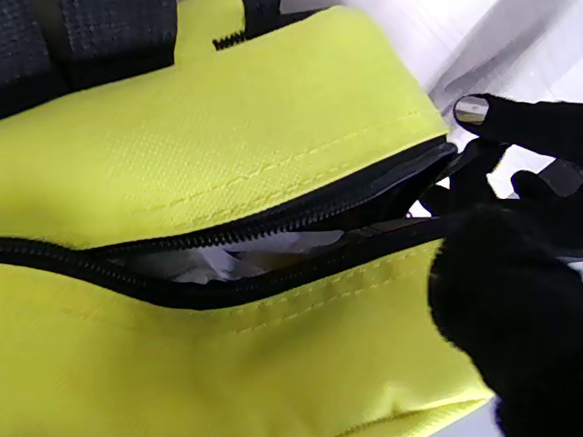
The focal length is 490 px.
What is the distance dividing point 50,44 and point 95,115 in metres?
0.020

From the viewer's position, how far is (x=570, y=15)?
33.0cm

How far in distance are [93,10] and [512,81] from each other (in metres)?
0.327

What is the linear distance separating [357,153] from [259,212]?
0.105 feet

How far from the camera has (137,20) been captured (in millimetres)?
105

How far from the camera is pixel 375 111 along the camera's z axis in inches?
5.42

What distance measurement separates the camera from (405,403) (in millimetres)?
94

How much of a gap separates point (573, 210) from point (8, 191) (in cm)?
25.5

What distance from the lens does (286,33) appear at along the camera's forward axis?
5.22 inches

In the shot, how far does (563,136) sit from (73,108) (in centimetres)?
22.7

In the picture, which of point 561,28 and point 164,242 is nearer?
point 164,242

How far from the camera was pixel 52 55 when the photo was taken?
4.16 inches

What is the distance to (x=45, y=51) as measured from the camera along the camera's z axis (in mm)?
99

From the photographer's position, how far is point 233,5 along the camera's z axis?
12.7cm

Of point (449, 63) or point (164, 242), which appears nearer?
point (164, 242)

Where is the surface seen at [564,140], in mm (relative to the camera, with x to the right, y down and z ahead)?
(123, -36, 252)

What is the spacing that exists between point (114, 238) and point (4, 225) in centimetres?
2.4

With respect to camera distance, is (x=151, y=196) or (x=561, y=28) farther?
(x=561, y=28)

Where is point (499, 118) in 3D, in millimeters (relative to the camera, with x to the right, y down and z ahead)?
(103, -51, 272)

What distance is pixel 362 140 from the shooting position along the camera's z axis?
0.437 feet

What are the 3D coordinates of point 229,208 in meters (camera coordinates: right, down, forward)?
(-0.015, -0.002, 0.114)
